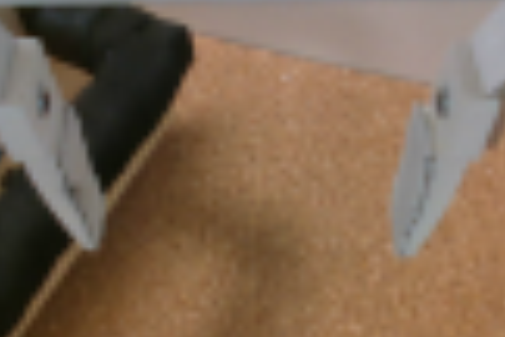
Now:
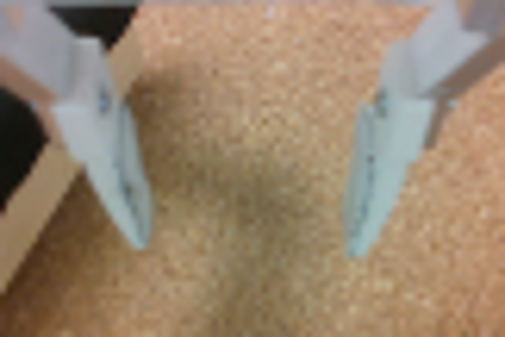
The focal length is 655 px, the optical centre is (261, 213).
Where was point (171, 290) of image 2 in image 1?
[178, 317]
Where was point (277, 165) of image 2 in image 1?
[278, 215]
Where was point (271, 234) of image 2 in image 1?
[266, 275]
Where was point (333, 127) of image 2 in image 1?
[329, 186]
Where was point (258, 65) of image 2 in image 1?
[272, 124]
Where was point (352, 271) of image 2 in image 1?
[331, 314]
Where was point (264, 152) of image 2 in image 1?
[269, 203]
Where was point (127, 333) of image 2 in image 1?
out of view
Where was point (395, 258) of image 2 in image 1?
[368, 306]
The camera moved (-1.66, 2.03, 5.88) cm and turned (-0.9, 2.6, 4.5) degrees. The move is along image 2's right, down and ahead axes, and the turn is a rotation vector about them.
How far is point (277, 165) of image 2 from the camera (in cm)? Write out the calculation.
Same point in image 1: (278, 215)
Lens distortion: small
With the camera's turn undone = (278, 215) rotated by (0.9, -2.6, -4.5) degrees = (248, 205)
Shift in y = 205 - 165 = 40 px
Pixels from centre = 205 - 213 = -8 px
Depth = (focal length × move down - pixels from centre × move ahead) / shift = (655 × 2.03 - (-8) × 5.88) / 40 = (1329.65 - (-47.04)) / 40 = 1376.69 / 40 = 34.4 cm
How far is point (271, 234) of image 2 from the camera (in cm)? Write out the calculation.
Same point in image 1: (266, 275)
Lens distortion: small
With the camera's turn undone = (266, 275) rotated by (0.9, -2.6, -4.5) degrees = (241, 265)
Shift in y = 265 - 234 = 31 px
Pixels from centre = 265 - 213 = 52 px
Depth = (focal length × move down - pixels from centre × move ahead) / shift = (655 × 2.03 - 52 × 5.88) / 31 = (1329.65 - 305.76) / 31 = 1023.89 / 31 = 33.0 cm
